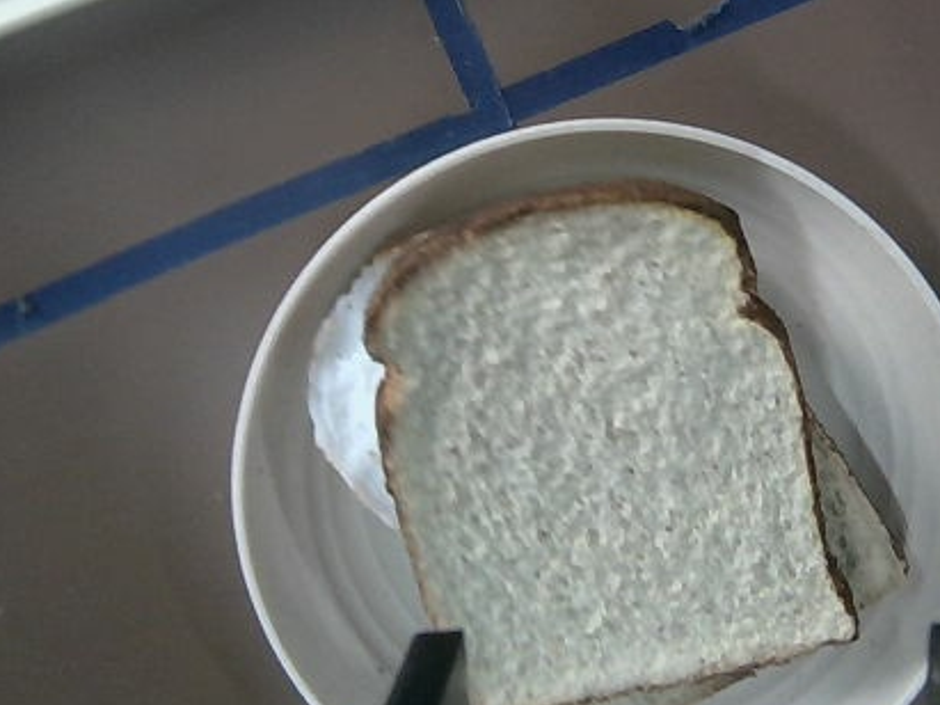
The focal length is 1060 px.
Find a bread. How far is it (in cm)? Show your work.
Pixel: (593, 429)
Edge pixels: (538, 198), (653, 686)
Span in the image = sqrt((653 - 538)**2 + (686 - 198)**2) = 501 px
True span ~ 12.3 cm
Depth = focal length * true span / span in the image = 1060 * 12.3 / 501 = 26.0 cm
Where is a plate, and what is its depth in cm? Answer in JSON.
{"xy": [881, 365], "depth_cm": 28.7}
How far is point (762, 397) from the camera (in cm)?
25.7
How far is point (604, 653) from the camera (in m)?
0.260
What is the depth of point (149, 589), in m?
0.306
